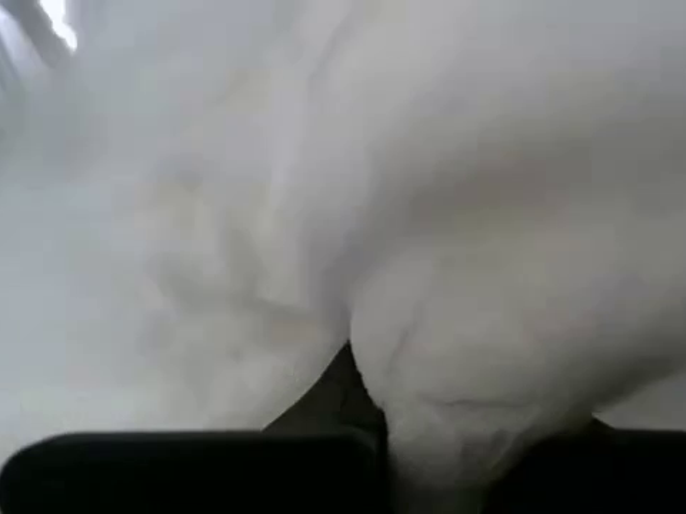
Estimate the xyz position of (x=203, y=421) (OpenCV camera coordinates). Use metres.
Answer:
(-0.055, 0.065, 0.183)

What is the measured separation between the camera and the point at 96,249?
0.710 feet

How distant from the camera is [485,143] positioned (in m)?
0.13

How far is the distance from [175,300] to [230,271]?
0.03 metres

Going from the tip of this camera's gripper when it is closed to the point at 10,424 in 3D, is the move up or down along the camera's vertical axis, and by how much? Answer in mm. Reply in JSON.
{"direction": "down", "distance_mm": 67}

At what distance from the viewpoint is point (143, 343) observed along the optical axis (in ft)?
0.67

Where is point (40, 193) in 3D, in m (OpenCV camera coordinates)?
(-0.149, -0.031, 0.234)

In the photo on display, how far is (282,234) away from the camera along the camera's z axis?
164 mm

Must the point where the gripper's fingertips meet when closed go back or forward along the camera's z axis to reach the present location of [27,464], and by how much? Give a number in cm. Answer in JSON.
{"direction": "back", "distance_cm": 7.1}

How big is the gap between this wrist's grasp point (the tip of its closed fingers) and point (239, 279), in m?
0.09

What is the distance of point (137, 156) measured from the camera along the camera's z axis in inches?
8.04

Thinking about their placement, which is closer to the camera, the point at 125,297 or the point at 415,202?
the point at 415,202

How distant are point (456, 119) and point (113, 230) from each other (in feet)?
0.52

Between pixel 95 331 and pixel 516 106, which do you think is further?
pixel 95 331

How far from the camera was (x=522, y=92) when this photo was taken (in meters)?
0.12

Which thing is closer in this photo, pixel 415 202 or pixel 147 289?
pixel 415 202

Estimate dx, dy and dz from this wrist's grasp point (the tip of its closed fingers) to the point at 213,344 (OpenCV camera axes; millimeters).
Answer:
(-66, 15, 74)

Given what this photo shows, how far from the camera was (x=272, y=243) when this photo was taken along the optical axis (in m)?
0.17

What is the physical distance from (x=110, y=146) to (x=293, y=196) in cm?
10.6

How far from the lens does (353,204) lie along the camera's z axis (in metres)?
0.15

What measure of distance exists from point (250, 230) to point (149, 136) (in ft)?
0.23

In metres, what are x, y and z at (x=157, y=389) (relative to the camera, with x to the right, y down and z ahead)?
(-0.078, 0.056, 0.198)

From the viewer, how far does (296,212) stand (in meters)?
0.16

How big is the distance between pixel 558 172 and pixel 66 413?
23.3cm

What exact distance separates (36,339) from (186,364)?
0.330ft
